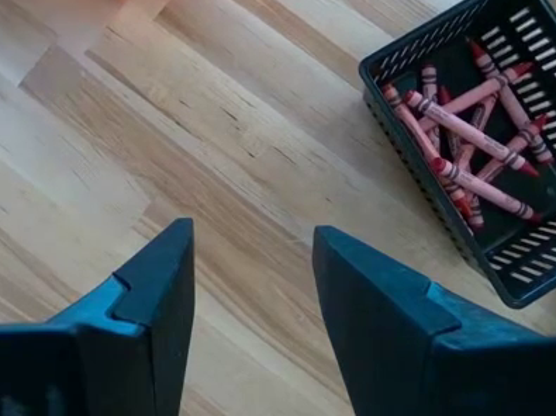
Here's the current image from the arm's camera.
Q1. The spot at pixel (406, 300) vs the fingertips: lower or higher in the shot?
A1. In the shot, the spot at pixel (406, 300) appears lower than the fingertips.

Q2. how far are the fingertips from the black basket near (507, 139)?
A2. Around 25 centimeters to the black basket near (507, 139).

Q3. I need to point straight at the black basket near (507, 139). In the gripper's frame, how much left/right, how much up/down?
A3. Go 17 centimeters right and 3 centimeters down.

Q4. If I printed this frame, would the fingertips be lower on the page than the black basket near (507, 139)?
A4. Yes.

